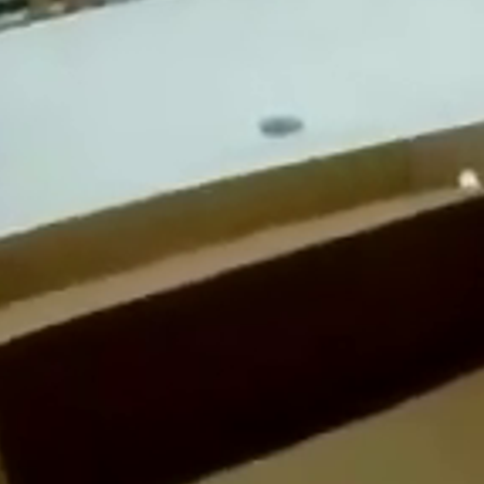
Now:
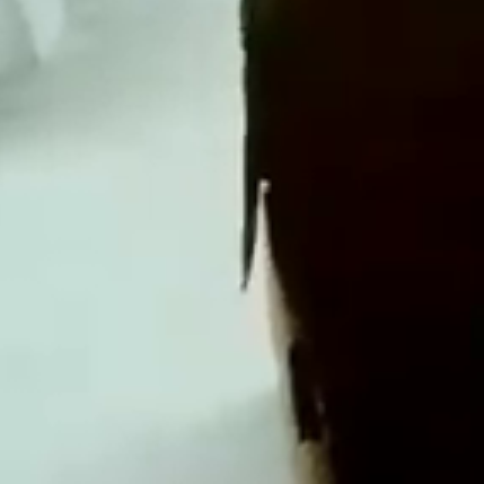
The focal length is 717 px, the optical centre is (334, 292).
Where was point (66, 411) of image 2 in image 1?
out of view
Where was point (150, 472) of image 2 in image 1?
out of view
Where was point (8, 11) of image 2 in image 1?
out of view
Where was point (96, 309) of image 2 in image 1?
out of view
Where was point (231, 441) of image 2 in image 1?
out of view
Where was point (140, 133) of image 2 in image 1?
out of view
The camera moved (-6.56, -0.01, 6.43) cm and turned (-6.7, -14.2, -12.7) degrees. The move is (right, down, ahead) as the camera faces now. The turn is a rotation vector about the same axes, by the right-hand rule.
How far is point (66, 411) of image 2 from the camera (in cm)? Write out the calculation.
Same point in image 1: out of view, so can't triangulate
Estimated depth ≈ 25.9 cm
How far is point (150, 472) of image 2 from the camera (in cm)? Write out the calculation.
Same point in image 1: out of view, so can't triangulate
Estimated depth ≈ 24.1 cm
